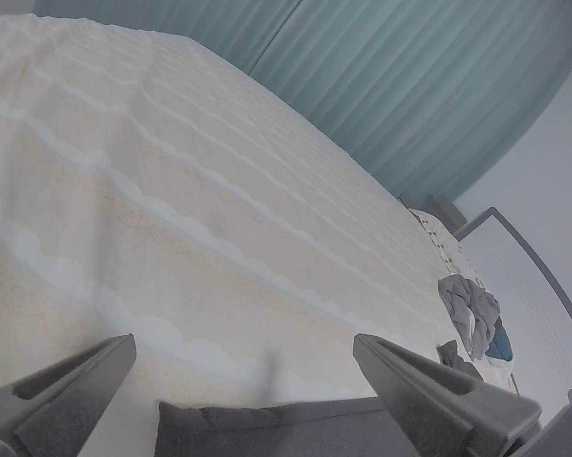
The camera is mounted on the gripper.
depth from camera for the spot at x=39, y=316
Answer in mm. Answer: That's 61 mm.
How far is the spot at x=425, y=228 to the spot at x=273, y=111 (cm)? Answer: roughly 112.5 cm
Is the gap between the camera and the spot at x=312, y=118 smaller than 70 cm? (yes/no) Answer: No.
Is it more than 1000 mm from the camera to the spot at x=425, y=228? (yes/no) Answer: Yes.
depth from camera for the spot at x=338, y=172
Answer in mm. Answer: The spot at x=338, y=172 sits about 614 mm away.
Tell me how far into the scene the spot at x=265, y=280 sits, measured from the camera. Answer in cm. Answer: It's roughly 17.6 cm from the lens.
